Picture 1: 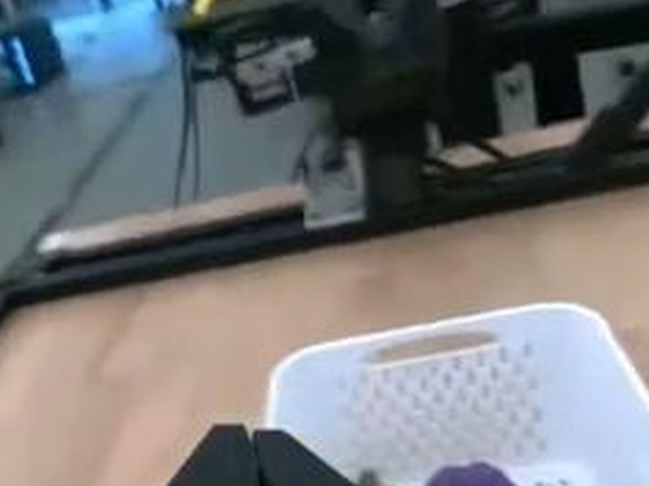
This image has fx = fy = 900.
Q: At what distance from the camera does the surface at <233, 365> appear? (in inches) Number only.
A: 23.4
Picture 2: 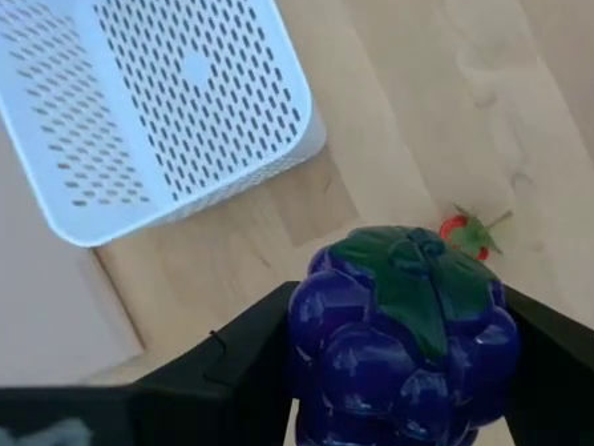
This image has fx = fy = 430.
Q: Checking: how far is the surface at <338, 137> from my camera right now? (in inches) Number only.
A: 11.2
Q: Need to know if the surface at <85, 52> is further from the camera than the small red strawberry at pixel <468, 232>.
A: Yep.
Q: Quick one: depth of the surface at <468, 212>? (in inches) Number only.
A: 10.3
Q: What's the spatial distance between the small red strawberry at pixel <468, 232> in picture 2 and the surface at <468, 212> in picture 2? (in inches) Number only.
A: 0.7
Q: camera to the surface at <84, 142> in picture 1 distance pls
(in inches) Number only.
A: 167.9
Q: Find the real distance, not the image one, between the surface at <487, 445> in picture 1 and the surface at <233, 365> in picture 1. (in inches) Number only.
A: 8.3
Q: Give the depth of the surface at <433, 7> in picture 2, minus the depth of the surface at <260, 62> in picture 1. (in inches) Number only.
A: -11.0
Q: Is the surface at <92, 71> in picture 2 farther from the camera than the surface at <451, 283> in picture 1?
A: Nope.
